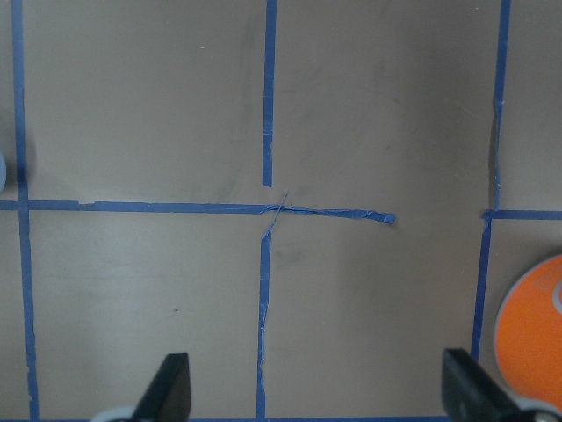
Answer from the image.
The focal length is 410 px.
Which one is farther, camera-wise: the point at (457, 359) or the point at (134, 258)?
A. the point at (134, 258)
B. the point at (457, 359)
A
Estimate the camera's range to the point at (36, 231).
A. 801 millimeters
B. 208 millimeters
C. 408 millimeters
C
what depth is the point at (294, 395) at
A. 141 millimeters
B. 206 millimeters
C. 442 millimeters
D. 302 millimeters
C
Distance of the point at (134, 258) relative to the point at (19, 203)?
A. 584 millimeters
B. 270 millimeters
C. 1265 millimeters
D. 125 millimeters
D
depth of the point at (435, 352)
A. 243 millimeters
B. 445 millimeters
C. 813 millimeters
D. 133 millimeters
B
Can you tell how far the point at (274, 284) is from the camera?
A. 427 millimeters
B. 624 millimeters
A
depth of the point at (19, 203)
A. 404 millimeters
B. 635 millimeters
A
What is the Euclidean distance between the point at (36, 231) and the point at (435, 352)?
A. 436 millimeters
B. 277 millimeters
A
